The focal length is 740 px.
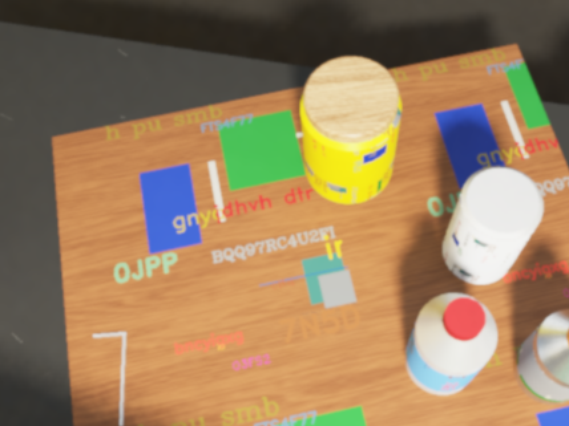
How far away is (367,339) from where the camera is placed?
67.7cm

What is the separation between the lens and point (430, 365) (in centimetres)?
57.8

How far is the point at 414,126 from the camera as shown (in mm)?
763

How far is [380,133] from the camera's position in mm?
621

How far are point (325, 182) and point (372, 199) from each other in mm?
62

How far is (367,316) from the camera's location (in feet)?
2.249

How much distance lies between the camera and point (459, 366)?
0.559 metres

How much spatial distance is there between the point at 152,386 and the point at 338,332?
17.6cm

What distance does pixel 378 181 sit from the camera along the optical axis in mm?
699

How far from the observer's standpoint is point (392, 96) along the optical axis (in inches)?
24.49

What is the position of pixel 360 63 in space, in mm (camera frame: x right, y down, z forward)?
(67, -131, 637)

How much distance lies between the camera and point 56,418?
26.28 inches

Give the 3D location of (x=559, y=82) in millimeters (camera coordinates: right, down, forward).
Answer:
(408, -193, 1078)

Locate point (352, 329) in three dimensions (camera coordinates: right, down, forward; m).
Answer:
(0.064, 0.108, 0.682)
